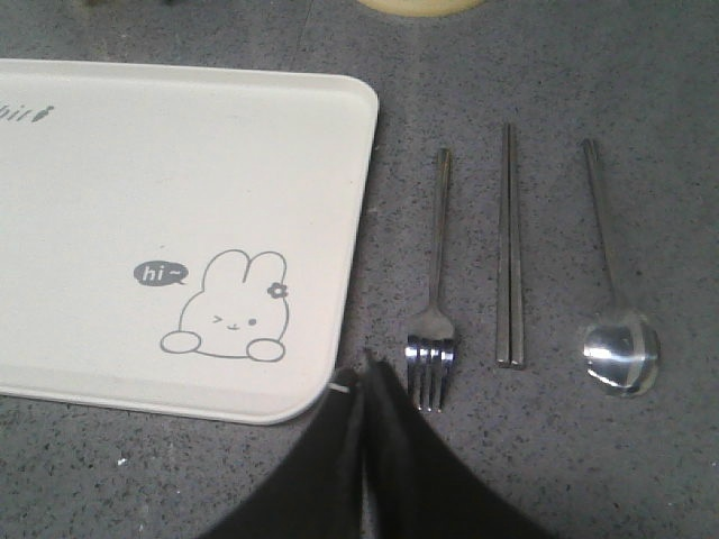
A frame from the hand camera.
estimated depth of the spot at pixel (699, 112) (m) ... 0.390
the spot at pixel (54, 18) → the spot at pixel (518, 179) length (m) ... 0.432
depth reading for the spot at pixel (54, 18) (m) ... 0.499
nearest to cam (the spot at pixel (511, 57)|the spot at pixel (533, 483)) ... spot at pixel (533, 483)
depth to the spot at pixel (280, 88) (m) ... 0.420
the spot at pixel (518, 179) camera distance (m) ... 0.360
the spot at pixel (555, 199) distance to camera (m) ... 0.348
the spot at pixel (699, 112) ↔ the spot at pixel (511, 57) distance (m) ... 0.138
